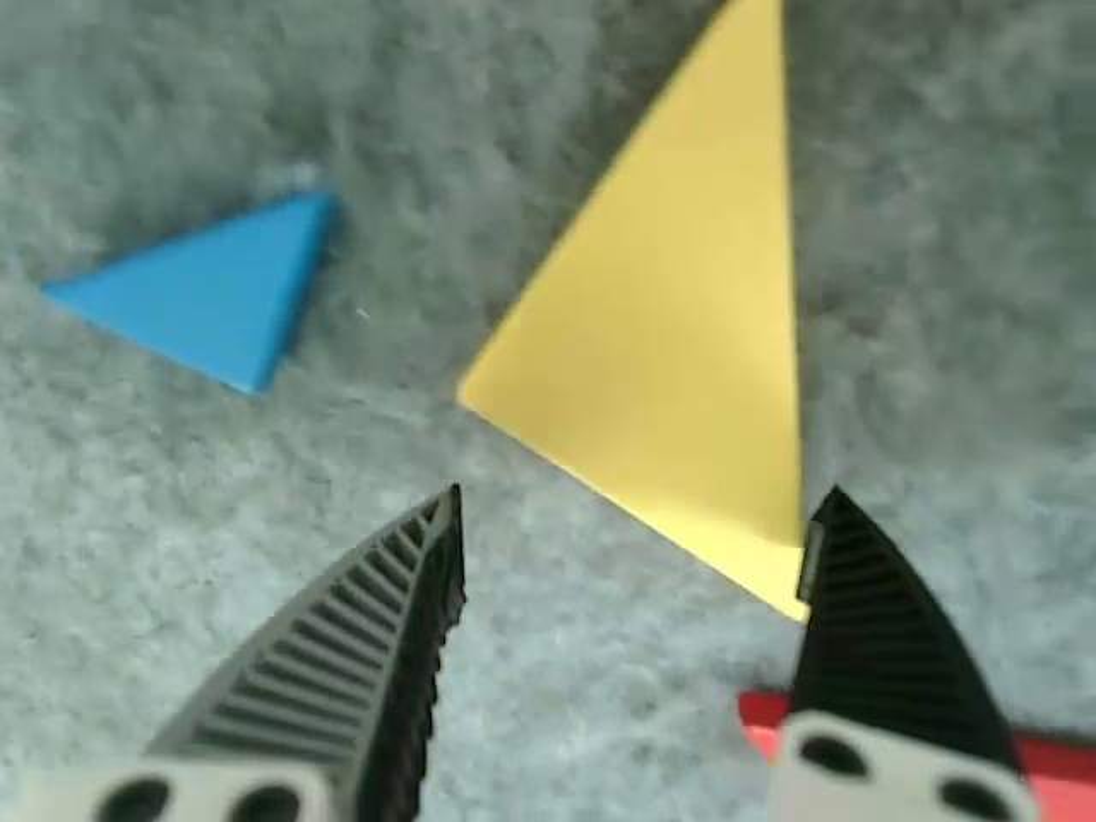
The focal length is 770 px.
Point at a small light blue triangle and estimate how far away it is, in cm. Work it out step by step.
Position in the image: (214, 300)
Edges: (186, 234), (246, 393)
Span in the image = √((246 − 186)² + (393 − 234)²) = 170 px
Real span ≈ 2.6 cm
Distance from the camera = focal length × real span / span in the image = 770 × 2.6 / 170 = 11.8 cm
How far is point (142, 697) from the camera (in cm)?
16.9
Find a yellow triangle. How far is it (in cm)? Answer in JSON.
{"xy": [685, 343], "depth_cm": 12.0}
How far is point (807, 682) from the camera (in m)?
0.087
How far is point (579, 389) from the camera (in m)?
0.125
